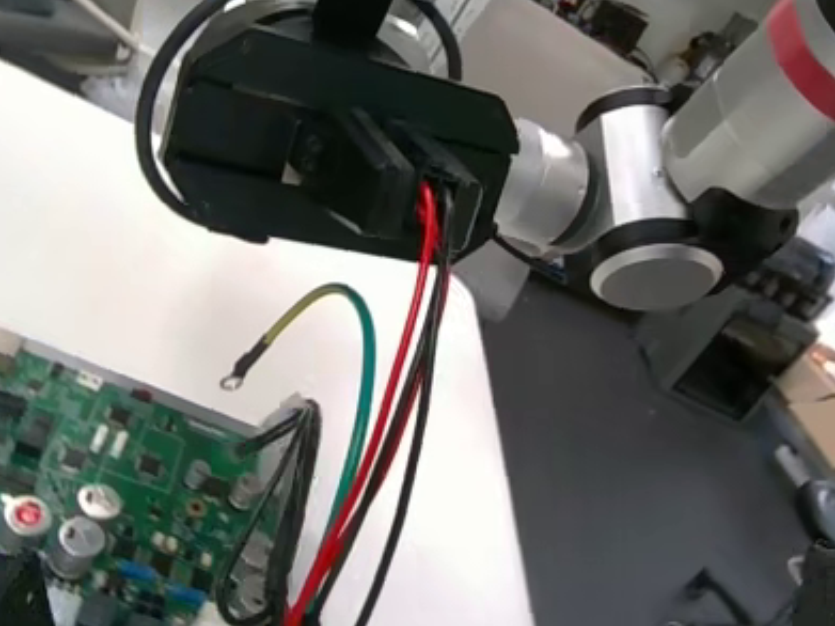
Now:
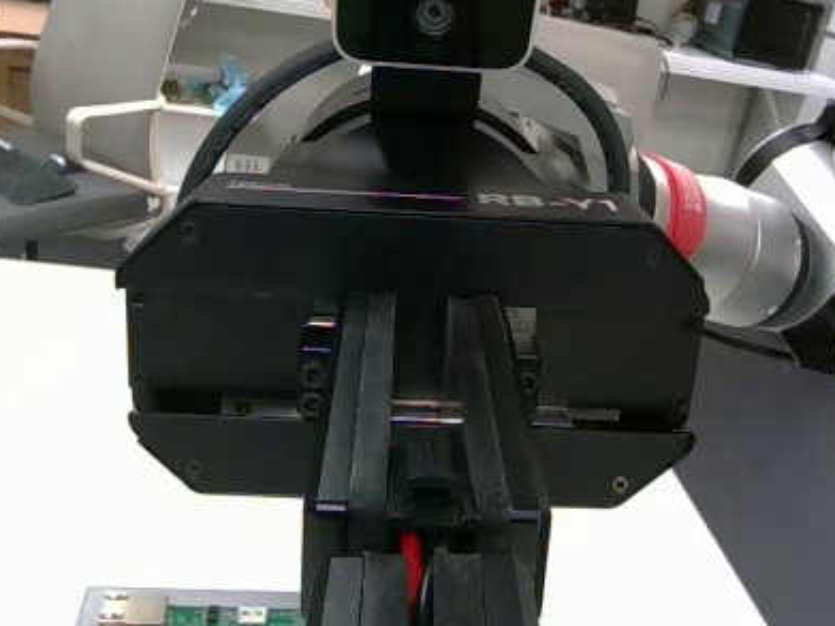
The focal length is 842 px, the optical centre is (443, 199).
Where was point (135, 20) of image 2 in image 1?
out of view
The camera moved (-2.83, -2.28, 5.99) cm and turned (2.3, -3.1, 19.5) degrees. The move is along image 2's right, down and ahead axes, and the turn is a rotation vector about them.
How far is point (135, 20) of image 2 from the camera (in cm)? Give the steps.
Same point in image 1: out of view, so can't triangulate
Depth ≈ 171.8 cm
